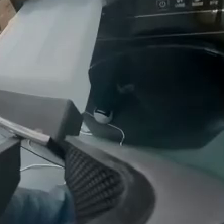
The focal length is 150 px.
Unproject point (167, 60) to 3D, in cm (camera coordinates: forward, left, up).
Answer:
(27.8, -10.2, 8.3)

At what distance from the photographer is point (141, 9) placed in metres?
0.22

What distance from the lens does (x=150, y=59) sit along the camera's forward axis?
0.917 ft

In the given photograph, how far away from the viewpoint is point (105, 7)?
0.22 m

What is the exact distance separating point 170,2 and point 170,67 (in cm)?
11.5

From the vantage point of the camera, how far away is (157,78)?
319 mm

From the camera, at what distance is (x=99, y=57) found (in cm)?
29.9

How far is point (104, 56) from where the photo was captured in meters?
0.29

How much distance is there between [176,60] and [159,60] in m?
0.03

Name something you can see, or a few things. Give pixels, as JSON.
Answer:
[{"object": "round dark door", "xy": [173, 89]}]

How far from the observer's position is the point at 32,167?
34.58 inches

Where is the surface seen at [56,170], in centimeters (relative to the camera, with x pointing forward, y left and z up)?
(87.4, 29.6, -35.2)

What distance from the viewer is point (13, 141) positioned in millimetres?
91
